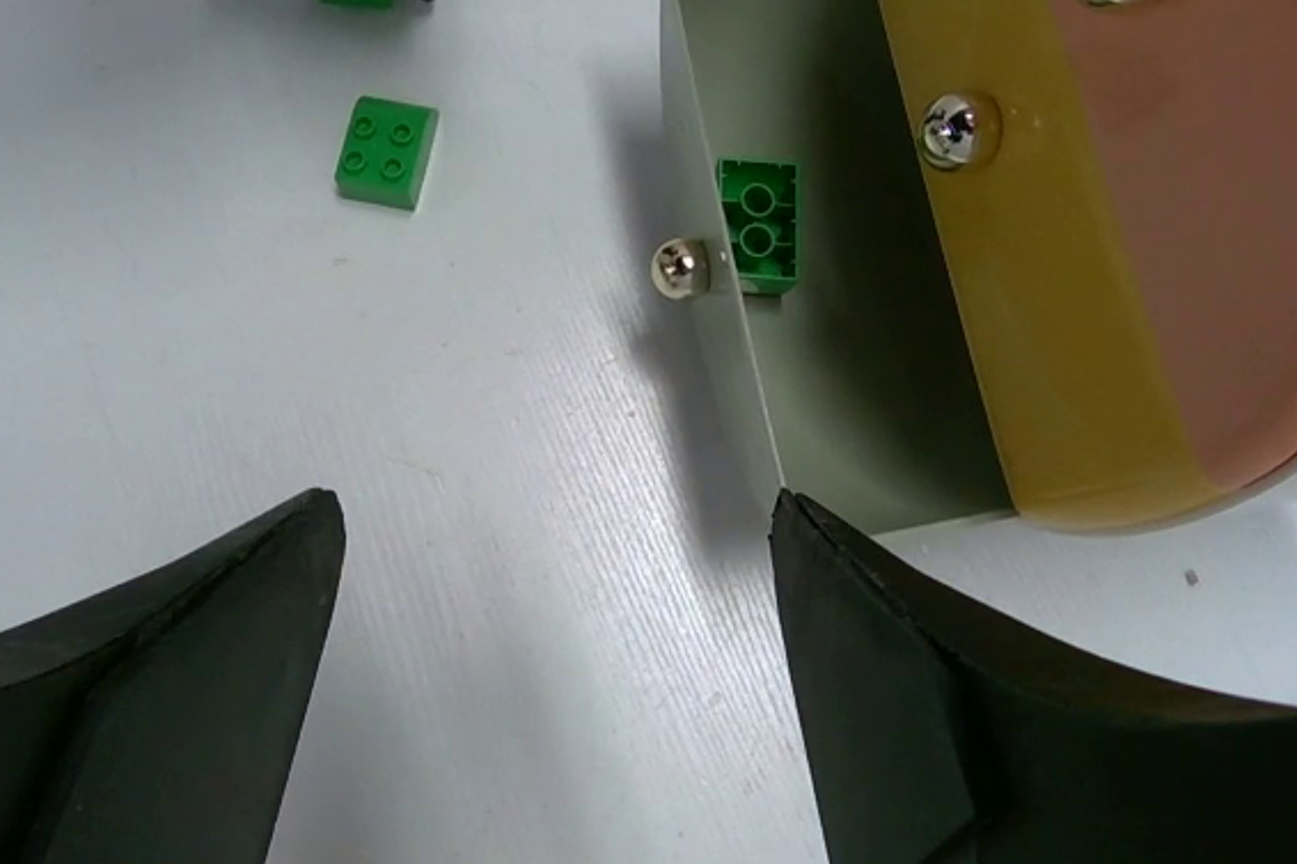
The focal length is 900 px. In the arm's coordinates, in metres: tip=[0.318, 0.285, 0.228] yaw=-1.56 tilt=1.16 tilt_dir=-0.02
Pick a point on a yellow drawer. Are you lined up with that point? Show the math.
Yellow drawer: at (1007, 264)
Spot straight below the gripper: (546, 599)
Gap right in the picture: about 0.123 m
Gap up in the picture: about 0.081 m
Picture right, in the arm's axes = (cos(yaw), sin(yaw)) = (cos(-1.56), sin(-1.56)) = (0.011, -1.000)
Picture up, in the arm's axes = (-sin(yaw), cos(yaw)) = (1.000, 0.011)
Move = gap right * picture right + gap up * picture up = 0.123 * (0.011, -1.000) + 0.081 * (1.000, 0.011) = (0.082, -0.122) m
Target = tip + move = (0.318, 0.285) + (0.082, -0.122) = (0.400, 0.163) m
Length of the move = sqrt(0.082^2 + (-0.122)^2) = 0.147 m
Lined up (within 0.02 m)? 0.147 >= 0.02, so no
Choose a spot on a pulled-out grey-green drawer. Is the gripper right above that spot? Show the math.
Pulled-out grey-green drawer: at (823, 356)
Spot straight below the gripper: (546, 599)
Gap right in the picture: about 0.110 m
Gap up in the picture: about 0.096 m
Picture right, in the arm's axes = (cos(yaw), sin(yaw)) = (cos(-1.56), sin(-1.56)) = (0.011, -1.000)
Picture up, in the arm's axes = (-sin(yaw), cos(yaw)) = (1.000, 0.011)
Move = gap right * picture right + gap up * picture up = 0.110 * (0.011, -1.000) + 0.096 * (1.000, 0.011) = (0.097, -0.109) m
Target = tip + move = (0.318, 0.285) + (0.097, -0.109) = (0.415, 0.176) m
Length of the move = sqrt(0.097^2 + (-0.109)^2) = 0.146 m
Lined up (within 0.02 m)? 0.146 >= 0.02, so no
